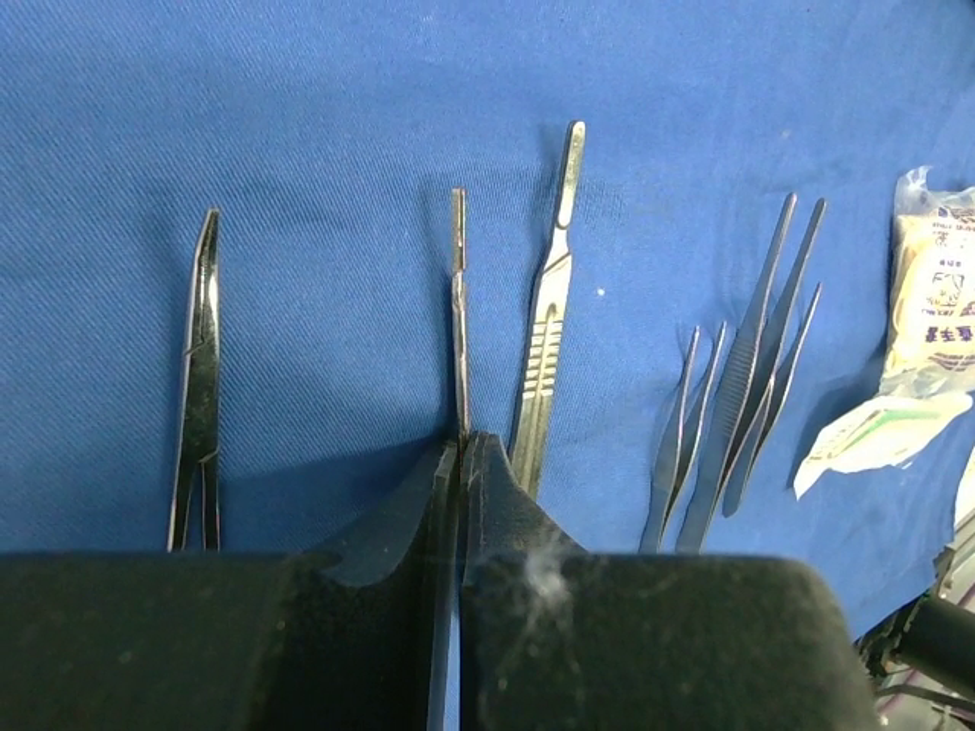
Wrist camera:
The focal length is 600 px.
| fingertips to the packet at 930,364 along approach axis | 0.092 metres. |
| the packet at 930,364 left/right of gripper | Right. |
